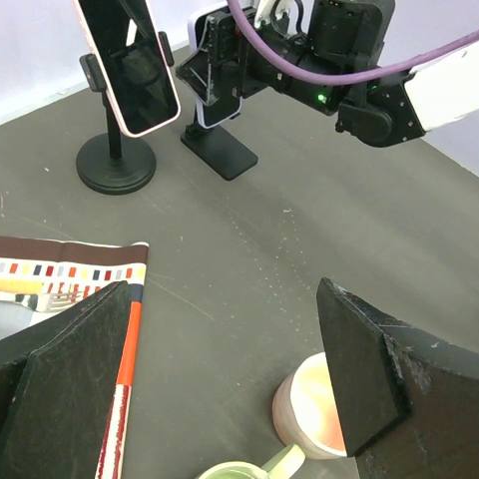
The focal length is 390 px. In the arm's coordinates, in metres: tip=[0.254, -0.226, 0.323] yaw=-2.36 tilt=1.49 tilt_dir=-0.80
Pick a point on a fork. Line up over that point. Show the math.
Fork: at (49, 301)
Going straight down, the gripper lands at: (188, 432)
Gap right in the image ~ -0.167 m
Gap up in the image ~ 0.129 m
Image right, in the arm's axes = (cos(yaw), sin(yaw)) = (cos(-2.36), sin(-2.36)) = (-0.710, -0.704)
Image up, in the arm's axes = (-sin(yaw), cos(yaw)) = (0.704, -0.710)
Move = gap right * image right + gap up * image up = -0.167 * (-0.710, -0.704) + 0.129 * (0.704, -0.710) = (0.209, 0.026) m
Target = tip + move = (0.254, -0.226) + (0.209, 0.026) = (0.463, -0.200) m
Distance to move = sqrt(0.209**2 + 0.026**2) = 0.211 m
Already lined up (within 0.02 m)? 0.211 >= 0.02, so no
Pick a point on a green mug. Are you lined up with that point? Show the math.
Green mug: at (286, 463)
Going straight down, the gripper lands at: (188, 432)
Gap right in the image ~ 0.079 m
Gap up in the image ~ -0.035 m
Image right, in the arm's axes = (cos(yaw), sin(yaw)) = (cos(-2.36), sin(-2.36)) = (-0.710, -0.704)
Image up, in the arm's axes = (-sin(yaw), cos(yaw)) = (0.704, -0.710)
Move = gap right * image right + gap up * image up = 0.079 * (-0.710, -0.704) + (-0.035) * (0.704, -0.710) = (-0.081, -0.031) m
Target = tip + move = (0.254, -0.226) + (-0.081, -0.031) = (0.173, -0.257) m
Distance to move = sqrt((-0.081)**2 + (-0.031)**2) = 0.087 m
Lined up (within 0.02 m)? 0.087 >= 0.02, so no
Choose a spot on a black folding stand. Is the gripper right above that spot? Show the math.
Black folding stand: at (116, 164)
Going straight down, the gripper lands at: (188, 432)
Gap right in the image ~ -0.121 m
Gap up in the image ~ 0.337 m
Image right, in the arm's axes = (cos(yaw), sin(yaw)) = (cos(-2.36), sin(-2.36)) = (-0.710, -0.704)
Image up, in the arm's axes = (-sin(yaw), cos(yaw)) = (0.704, -0.710)
Move = gap right * image right + gap up * image up = -0.121 * (-0.710, -0.704) + 0.337 * (0.704, -0.710) = (0.323, -0.154) m
Target = tip + move = (0.254, -0.226) + (0.323, -0.154) = (0.577, -0.380) m
Distance to move = sqrt(0.323**2 + (-0.154)**2) = 0.358 m
Lined up (within 0.02 m)? 0.358 >= 0.02, so no
